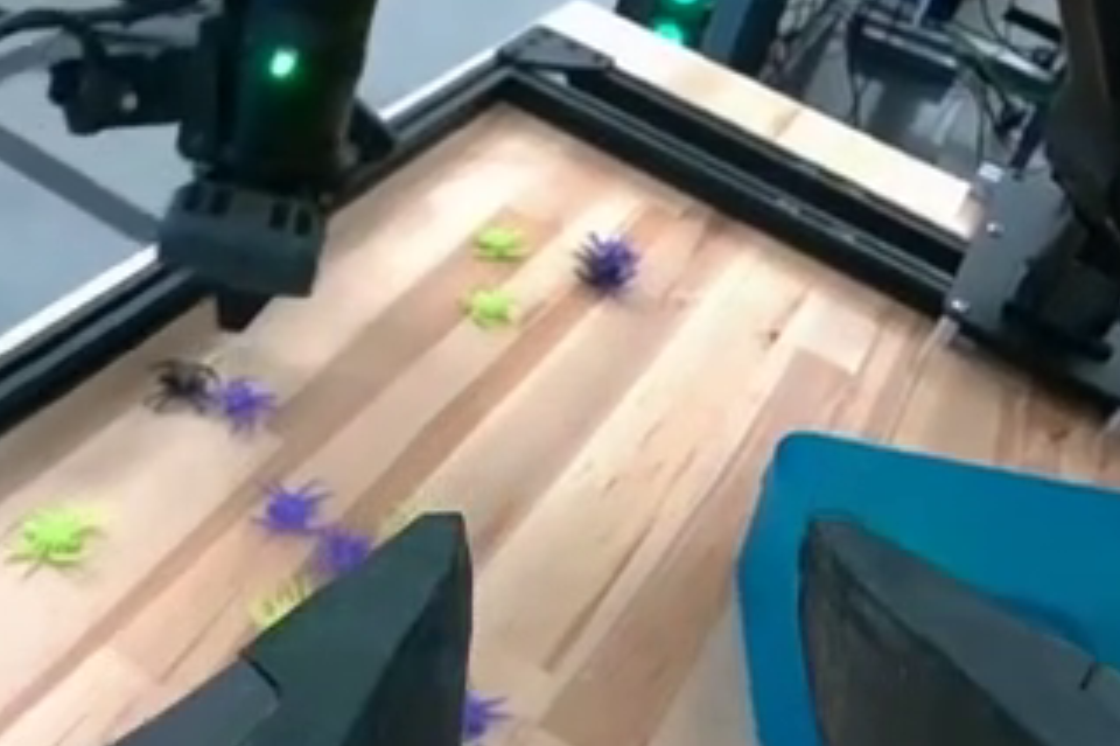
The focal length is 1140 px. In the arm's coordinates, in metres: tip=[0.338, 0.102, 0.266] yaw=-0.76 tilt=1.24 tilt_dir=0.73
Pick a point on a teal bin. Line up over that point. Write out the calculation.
Teal bin: pixel (1069, 548)
Going straight down, the gripper lands: below the image
Gap right in the image ≈ 0.277 m
Gap up in the image ≈ 0.262 m
Image right, in the arm's axes = (cos(yaw), sin(yaw)) = (cos(-0.76), sin(-0.76)) = (0.725, -0.689)
Image up, in the arm's axes = (-sin(yaw), cos(yaw)) = (0.689, 0.725)
Move = gap right × image right + gap up × image up = 0.277 × (0.725, -0.689) + 0.262 × (0.689, 0.725) = (0.381, -0.001) m
Goal = tip + move = (0.338, 0.102) + (0.381, -0.001) = (0.719, 0.101) m
Distance to move = √(0.381² + (-0.001)²) = 0.381 m
Lined up before moving (within 0.02 m)? 0.381 ≥ 0.02, so no
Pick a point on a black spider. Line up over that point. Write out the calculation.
Black spider: pixel (190, 383)
Going straight down, the gripper lands: below the image
Gap right in the image ≈ -0.108 m
Gap up in the image ≈ 0.307 m
Image right, in the arm's axes = (cos(yaw), sin(yaw)) = (cos(-0.76), sin(-0.76)) = (0.725, -0.689)
Image up, in the arm's axes = (-sin(yaw), cos(yaw)) = (0.689, 0.725)
Move = gap right × image right + gap up × image up = -0.108 × (0.725, -0.689) + 0.307 × (0.689, 0.725) = (0.133, 0.297) m
Goal = tip + move = (0.338, 0.102) + (0.133, 0.297) = (0.471, 0.399) m
Distance to move = √(0.133² + 0.297²) = 0.325 m
Lined up before moving (within 0.02 m)? 0.325 ≥ 0.02, so no
